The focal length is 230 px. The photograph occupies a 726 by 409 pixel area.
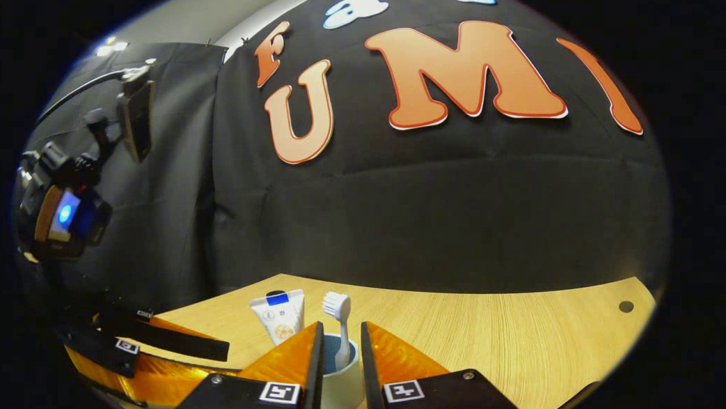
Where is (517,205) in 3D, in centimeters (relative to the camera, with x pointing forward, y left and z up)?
(32.1, -27.2, 0.7)

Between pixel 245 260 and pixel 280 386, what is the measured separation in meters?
0.72

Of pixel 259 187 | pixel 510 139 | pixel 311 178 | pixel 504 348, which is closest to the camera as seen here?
pixel 504 348

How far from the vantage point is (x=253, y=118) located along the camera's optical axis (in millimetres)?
688

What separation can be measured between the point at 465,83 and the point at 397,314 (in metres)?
0.50

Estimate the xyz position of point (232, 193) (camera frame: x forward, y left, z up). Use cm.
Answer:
(72.5, 47.8, 5.9)

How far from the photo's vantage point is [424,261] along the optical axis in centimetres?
43.9

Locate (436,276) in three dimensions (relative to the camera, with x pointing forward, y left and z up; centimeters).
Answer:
(42.7, -15.7, -16.7)

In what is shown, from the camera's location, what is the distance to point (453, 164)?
1.231 feet

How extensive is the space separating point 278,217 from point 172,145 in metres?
0.58

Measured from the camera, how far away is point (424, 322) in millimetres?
310

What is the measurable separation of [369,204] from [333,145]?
0.18 m

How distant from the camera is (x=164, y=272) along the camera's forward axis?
1.932 ft

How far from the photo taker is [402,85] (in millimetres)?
388

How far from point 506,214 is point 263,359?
40.6 cm

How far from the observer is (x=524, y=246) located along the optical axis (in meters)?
0.32

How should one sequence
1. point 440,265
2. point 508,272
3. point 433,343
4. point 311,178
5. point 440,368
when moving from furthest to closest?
point 311,178 → point 440,265 → point 508,272 → point 433,343 → point 440,368

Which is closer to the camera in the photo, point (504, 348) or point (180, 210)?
point (504, 348)

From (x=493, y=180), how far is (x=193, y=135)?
1015mm

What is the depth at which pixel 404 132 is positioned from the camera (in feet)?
1.36

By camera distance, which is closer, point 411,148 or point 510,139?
point 510,139

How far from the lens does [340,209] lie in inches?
20.94

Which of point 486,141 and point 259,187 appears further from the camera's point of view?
point 259,187
